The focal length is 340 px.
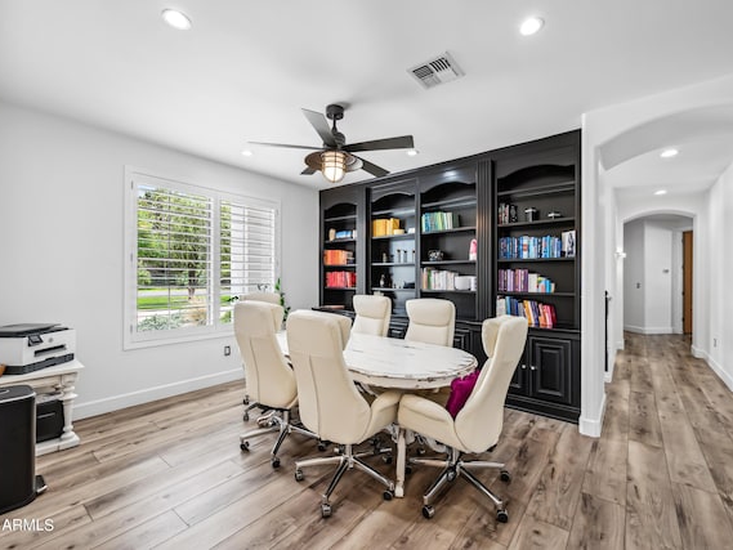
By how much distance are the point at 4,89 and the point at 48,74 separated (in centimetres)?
56

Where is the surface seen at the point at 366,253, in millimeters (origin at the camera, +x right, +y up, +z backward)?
(6, 329, -5161)

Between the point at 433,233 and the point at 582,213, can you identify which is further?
the point at 433,233

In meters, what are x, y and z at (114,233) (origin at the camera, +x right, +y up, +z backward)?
(-2.52, 0.41, -3.50)

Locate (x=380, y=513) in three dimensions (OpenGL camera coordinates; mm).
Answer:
(83, -1368, -1971)

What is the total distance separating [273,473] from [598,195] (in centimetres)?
351

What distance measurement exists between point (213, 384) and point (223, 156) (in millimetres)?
2776

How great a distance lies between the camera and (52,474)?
7.82ft

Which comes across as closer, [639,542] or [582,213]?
[639,542]

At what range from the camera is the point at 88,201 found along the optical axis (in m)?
3.35

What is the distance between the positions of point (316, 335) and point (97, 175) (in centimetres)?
306

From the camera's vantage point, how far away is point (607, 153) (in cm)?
314

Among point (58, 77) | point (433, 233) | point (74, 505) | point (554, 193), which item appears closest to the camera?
point (74, 505)

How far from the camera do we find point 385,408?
6.94 feet

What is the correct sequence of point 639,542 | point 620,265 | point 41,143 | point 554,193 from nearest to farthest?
point 639,542 < point 41,143 < point 554,193 < point 620,265

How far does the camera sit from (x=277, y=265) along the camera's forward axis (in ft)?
16.6

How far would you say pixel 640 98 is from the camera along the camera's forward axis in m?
2.68

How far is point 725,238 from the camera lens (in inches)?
177

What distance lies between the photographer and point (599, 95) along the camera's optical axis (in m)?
2.65

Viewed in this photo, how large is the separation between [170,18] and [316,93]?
40.1 inches

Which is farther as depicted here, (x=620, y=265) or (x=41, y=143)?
(x=620, y=265)

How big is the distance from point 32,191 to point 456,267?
4432 millimetres

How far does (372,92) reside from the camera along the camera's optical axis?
265cm
